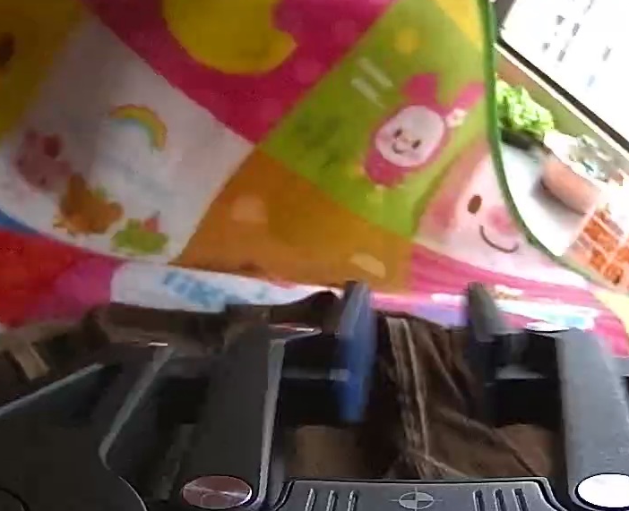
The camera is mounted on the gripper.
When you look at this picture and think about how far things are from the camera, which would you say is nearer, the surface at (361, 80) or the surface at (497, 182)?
the surface at (361, 80)
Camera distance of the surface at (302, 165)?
59.9 centimetres
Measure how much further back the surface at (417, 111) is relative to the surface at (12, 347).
31.6 centimetres
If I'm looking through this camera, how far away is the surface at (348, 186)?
62.9 centimetres
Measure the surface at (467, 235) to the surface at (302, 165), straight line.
19.9 centimetres
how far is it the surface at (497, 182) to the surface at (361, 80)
22.1 centimetres
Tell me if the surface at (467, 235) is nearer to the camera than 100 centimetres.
yep
